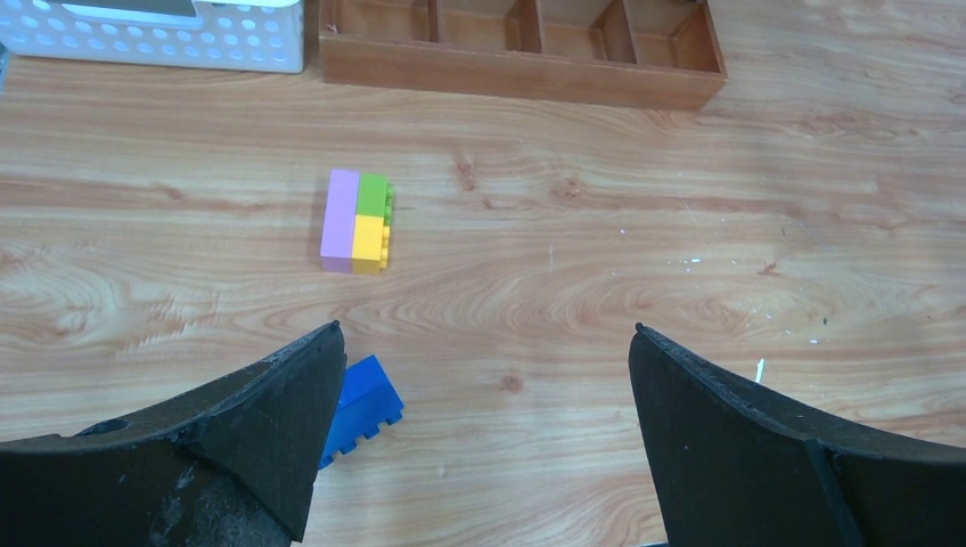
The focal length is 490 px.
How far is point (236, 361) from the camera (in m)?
0.316
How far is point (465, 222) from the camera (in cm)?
38.4
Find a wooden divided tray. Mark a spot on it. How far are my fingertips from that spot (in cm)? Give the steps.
Where the fingertips would meet: at (487, 335), depth: about 14.9 cm
Wooden divided tray: at (441, 51), depth: about 37.5 cm
Forward = object depth - fingertip depth = 37.5 - 14.9 = 22.6 cm
Right of the fingertips: about -3.7 cm
Down from the fingertips: about -19.0 cm
Straight-line distance = sqrt(forward^2 + right^2 + down^2) = sqrt(22.6^2 + (-3.7)^2 + (-19.0)^2) = 29.8 cm
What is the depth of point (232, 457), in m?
0.083
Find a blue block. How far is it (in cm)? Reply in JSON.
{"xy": [370, 403], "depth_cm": 29.7}
